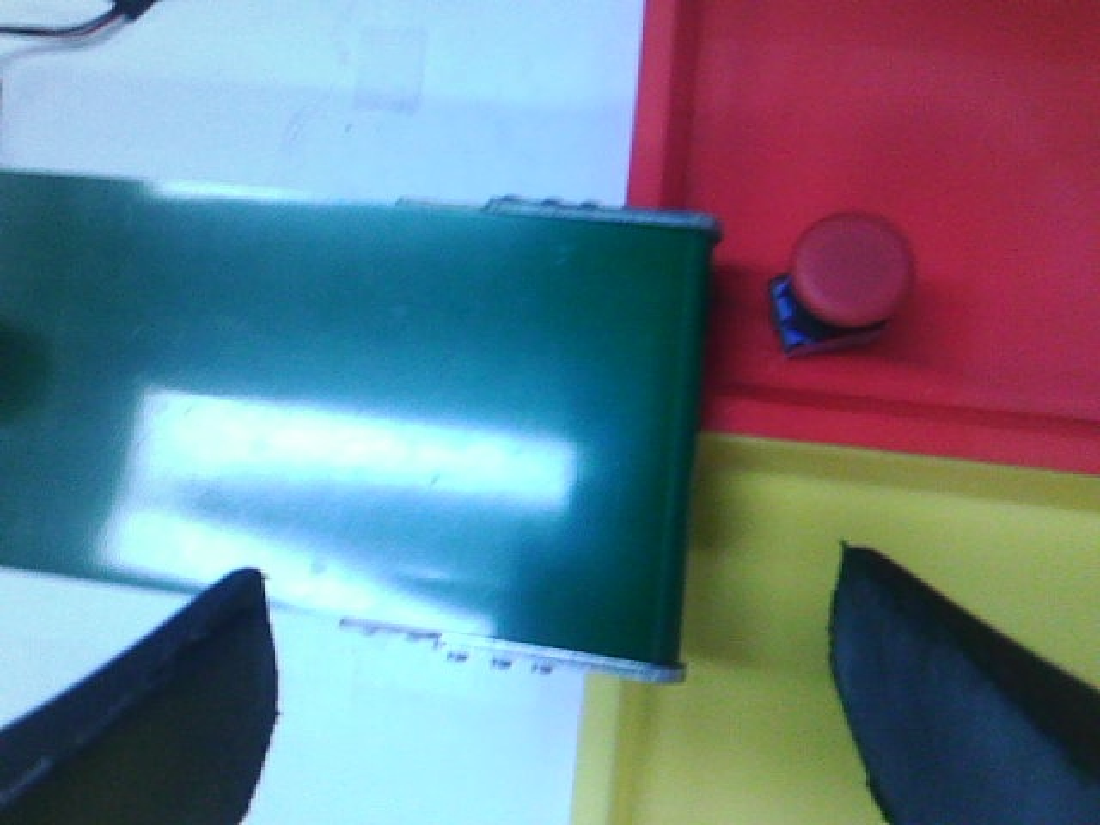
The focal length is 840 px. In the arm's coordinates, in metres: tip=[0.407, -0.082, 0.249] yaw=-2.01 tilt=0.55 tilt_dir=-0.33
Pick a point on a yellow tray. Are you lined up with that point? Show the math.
Yellow tray: at (808, 602)
Where the gripper would land: (598, 584)
Gap right in the image ≈ 0.080 m
Gap up in the image ≈ -0.010 m
Image right, in the arm's axes = (cos(yaw), sin(yaw)) = (cos(-2.01), sin(-2.01)) = (-0.425, -0.905)
Image up, in the arm's axes = (-sin(yaw), cos(yaw)) = (0.905, -0.425)
Move = gap right · image right + gap up · image up = 0.080 · (-0.425, -0.905) + (-0.010) · (0.905, -0.425) = (-0.043, -0.068) m
Target = tip + move = (0.407, -0.082) + (-0.043, -0.068) = (0.364, -0.150) m
Length of the move = √((-0.043)² + (-0.068)²) = 0.080 m
Lined up (within 0.02 m)? 0.080 ≥ 0.02, so no
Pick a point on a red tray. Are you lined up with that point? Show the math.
Red tray: at (963, 105)
Where the gripper would land: (598, 584)
Gap right in the image ≈ 0.154 m
Gap up in the image ≈ 0.189 m
Image right, in the arm's axes = (cos(yaw), sin(yaw)) = (cos(-2.01), sin(-2.01)) = (-0.425, -0.905)
Image up, in the arm's axes = (-sin(yaw), cos(yaw)) = (0.905, -0.425)
Move = gap right · image right + gap up · image up = 0.154 · (-0.425, -0.905) + 0.189 · (0.905, -0.425) = (0.106, -0.220) m
Target = tip + move = (0.407, -0.082) + (0.106, -0.220) = (0.513, -0.302) m
Length of the move = √(0.106² + (-0.220)²) = 0.244 m
Lined up (within 0.02 m)? 0.244 ≥ 0.02, so no
